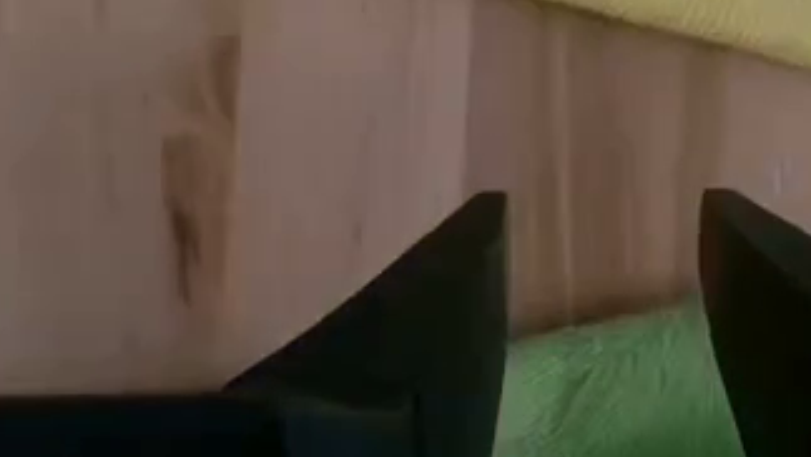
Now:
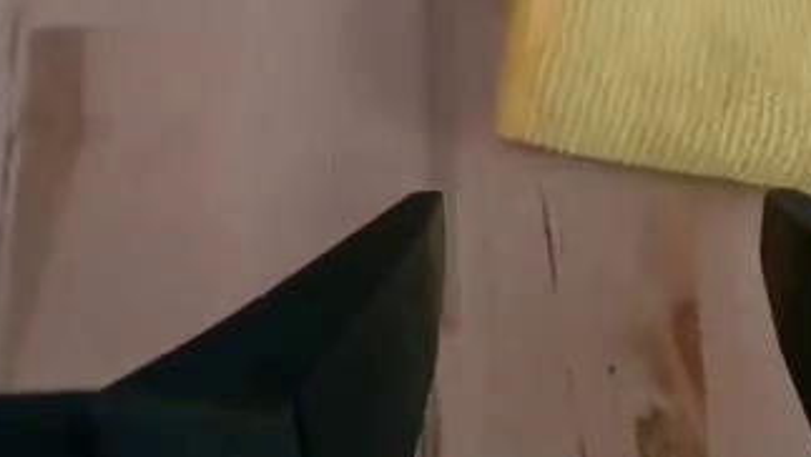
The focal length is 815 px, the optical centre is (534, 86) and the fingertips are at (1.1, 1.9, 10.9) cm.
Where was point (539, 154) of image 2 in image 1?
out of view
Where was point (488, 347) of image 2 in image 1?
[24, 63]
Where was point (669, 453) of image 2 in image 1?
[192, 172]
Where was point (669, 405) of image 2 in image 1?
[199, 130]
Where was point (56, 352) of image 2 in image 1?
out of view
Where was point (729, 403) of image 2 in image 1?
[257, 138]
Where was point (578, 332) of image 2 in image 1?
[118, 58]
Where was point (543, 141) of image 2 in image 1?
out of view
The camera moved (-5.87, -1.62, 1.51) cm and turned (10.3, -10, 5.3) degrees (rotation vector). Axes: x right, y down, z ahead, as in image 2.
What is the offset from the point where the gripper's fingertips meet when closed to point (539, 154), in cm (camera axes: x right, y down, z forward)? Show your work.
Match in image 1: out of view, so can't triangulate
Estimated depth ≈ 15.6 cm
Right of the camera = (x - centre x) × depth / focal length = (539 - 534) × 15.6 / 815 = 0.1 cm
Down from the camera = (y - centre y) × depth / focal length = (154 - 86) × 15.6 / 815 = 1.3 cm
From the fingertips = (right, down, depth) - fingertips = (0.1, 1.3, 15.6) - (1.1, 1.9, 10.9) = (-1.0, -0.6, 4.7) cm
Between the fingers? no
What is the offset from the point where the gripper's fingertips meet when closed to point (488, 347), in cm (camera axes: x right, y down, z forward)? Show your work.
Match in image 1: (24, 63)
Lens distortion: small
Corrected for the turn = (24, 63) rotated by (-10.3, 10, -5.3) degrees = (205, 244)
Shift in x = 205 - 488 = -283 px
Pixels from centre = 205 - 534 = -329 px
Depth = (focal length × move right - pixels from centre × move ahead) / shift = (815 × (-5.87) - (-329) × 1.51) / (-283) = (-4784.05 - (-496.79)) / (-283) = -4287.26 / (-283) = 15.1 cm
Right of the camera = (x - centre x) × depth / focal length = (488 - 534) × 15.1 / 815 = -0.9 cm
Down from the camera = (y - centre y) × depth / focal length = (347 - 86) × 15.1 / 815 = 4.8 cm
From the fingertips = (right, down, depth) - fingertips = (-0.9, 4.8, 15.1) - (1.1, 1.9, 10.9) = (-2.0, 2.9, 4.2) cm
Between the fingers? no
